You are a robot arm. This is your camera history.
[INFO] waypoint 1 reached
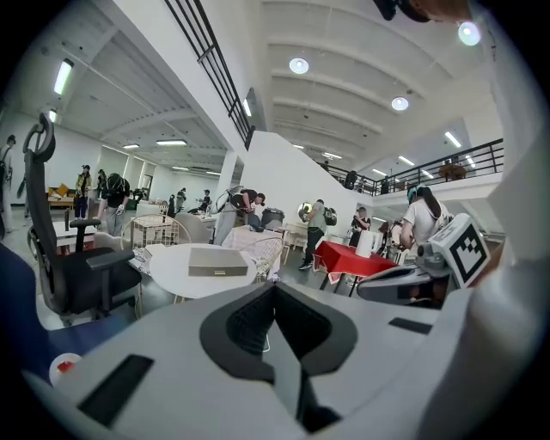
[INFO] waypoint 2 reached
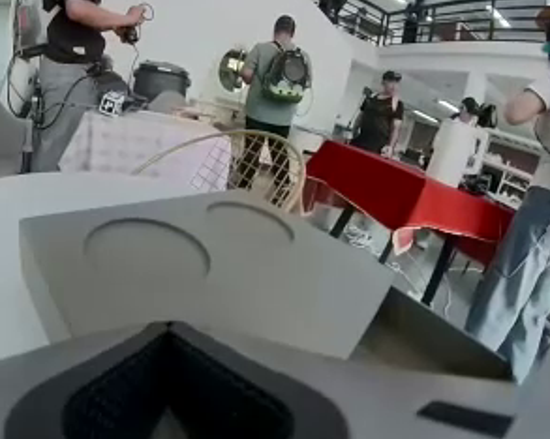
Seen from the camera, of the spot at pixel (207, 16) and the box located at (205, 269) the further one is the spot at pixel (207, 16).
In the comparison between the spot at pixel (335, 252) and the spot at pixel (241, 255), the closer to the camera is the spot at pixel (241, 255).
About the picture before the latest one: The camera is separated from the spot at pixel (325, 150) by 22 ft.
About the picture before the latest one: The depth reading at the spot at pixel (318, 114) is 16 ft.
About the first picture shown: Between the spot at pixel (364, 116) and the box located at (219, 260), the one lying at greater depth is the spot at pixel (364, 116).
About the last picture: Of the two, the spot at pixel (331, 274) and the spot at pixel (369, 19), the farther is the spot at pixel (369, 19).
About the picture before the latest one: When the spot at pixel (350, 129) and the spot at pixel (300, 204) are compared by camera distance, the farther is the spot at pixel (350, 129).
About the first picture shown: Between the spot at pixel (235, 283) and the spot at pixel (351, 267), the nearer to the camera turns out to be the spot at pixel (235, 283).
